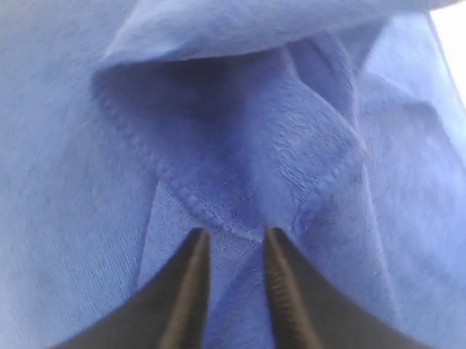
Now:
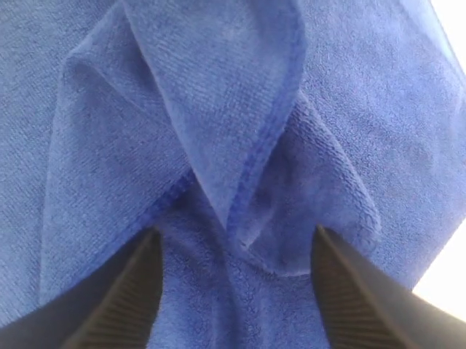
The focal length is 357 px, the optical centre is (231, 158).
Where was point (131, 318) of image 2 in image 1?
on the gripper
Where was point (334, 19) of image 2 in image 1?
[403, 167]
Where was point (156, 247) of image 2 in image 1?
on the gripper
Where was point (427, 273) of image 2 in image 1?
out of view
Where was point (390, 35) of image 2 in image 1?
[452, 186]
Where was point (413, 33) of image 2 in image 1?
out of view
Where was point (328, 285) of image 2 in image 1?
on the gripper
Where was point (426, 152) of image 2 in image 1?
out of view
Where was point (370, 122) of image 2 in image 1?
[432, 265]
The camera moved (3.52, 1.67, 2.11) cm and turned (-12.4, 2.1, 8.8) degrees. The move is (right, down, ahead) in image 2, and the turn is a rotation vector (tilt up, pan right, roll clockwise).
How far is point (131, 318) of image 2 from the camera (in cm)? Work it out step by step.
In image 1: it moves with the camera, so can't triangulate
Depth ≈ 9.5 cm
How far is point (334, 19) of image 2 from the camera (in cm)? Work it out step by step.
In image 1: (403, 167)
Lens distortion: small
With the camera's turn undone = (403, 167) rotated by (12.4, -2.1, -8.8) degrees = (385, 64)
Parallax in x = 385 − 334 = 51 px
Pixels from centre = 385 − 231 = 154 px
Depth = (focal length × move right − pixels from centre × move ahead) ÷ parallax = (357 × 3.52 − 154 × 2.11) ÷ 51 = (1256.64 − 324.94) ÷ 51 = 931.7 ÷ 51 = 18.3 cm
